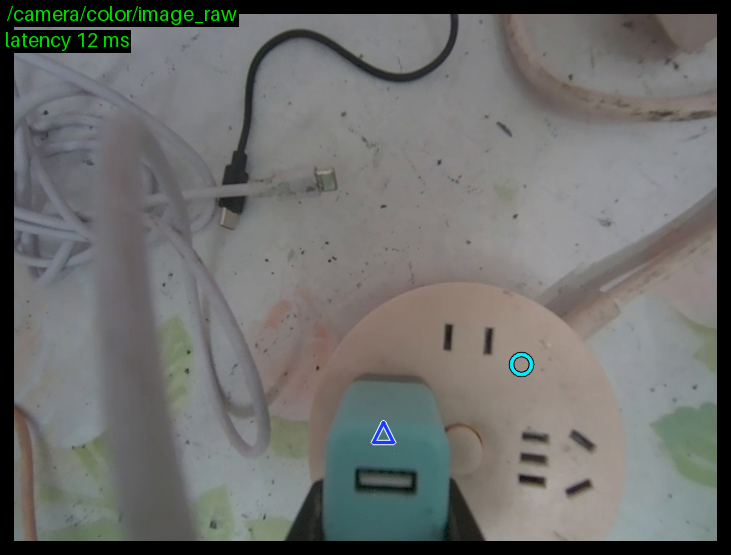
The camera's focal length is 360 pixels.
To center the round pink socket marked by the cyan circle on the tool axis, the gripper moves 4.4 centimetres to the right and 1.8 centimetres up.
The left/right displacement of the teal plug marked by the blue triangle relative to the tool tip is 0.1 centimetres to the right.
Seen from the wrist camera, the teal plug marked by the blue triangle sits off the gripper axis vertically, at 3.0 centimetres up.
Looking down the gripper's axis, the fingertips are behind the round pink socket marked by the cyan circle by 2.9 centimetres.
